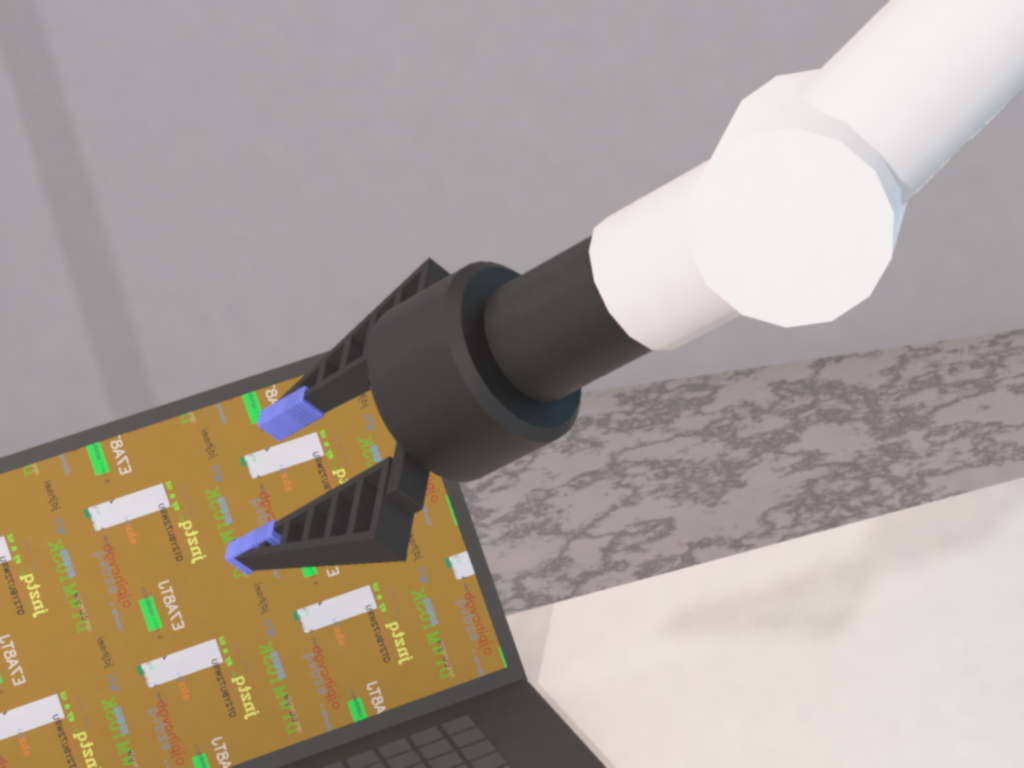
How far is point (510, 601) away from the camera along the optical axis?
3513 mm

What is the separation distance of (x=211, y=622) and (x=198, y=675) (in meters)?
0.030

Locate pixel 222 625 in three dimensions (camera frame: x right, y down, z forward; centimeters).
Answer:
(-16.3, 13.6, 148.6)

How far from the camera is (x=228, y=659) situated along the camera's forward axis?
1.484 meters

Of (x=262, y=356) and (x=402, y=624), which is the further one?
(x=262, y=356)

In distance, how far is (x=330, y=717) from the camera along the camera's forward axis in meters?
1.491

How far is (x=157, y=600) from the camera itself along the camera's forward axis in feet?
4.859

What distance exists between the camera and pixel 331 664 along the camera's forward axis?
1.495 metres

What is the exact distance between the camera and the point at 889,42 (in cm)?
81.7

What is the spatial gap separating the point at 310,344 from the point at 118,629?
2.850 m

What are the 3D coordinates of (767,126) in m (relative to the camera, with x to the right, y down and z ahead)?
(0.078, -0.079, 0.807)

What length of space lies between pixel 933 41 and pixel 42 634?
80.1 cm

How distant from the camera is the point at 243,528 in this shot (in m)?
1.496

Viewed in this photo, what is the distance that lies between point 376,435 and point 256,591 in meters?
0.113

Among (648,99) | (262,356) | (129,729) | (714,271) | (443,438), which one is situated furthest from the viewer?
(262,356)

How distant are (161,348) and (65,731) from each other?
2.949m

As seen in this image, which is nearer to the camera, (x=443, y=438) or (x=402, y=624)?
(x=443, y=438)

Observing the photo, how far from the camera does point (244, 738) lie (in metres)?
1.480

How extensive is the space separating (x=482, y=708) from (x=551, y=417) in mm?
605

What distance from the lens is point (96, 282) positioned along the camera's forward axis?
4.364 meters

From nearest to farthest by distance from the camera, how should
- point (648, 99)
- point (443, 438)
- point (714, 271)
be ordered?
point (714, 271), point (443, 438), point (648, 99)

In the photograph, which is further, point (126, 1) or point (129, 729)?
point (126, 1)

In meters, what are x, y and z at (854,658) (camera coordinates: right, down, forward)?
(0.190, 0.152, 1.467)
